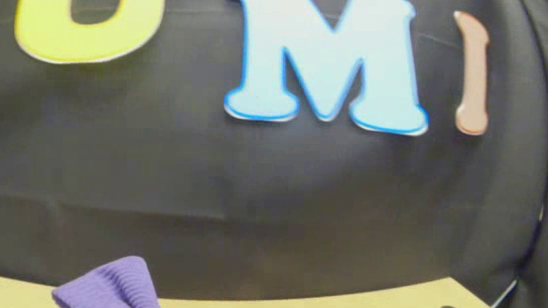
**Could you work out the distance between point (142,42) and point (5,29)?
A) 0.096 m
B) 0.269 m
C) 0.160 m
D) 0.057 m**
B

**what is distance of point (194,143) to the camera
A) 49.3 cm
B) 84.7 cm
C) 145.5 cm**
A

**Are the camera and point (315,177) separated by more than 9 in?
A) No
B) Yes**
B

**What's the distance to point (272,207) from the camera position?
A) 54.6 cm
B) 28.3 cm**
A

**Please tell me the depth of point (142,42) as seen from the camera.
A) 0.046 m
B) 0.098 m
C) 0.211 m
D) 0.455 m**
D

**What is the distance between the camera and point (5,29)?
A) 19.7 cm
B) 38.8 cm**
B

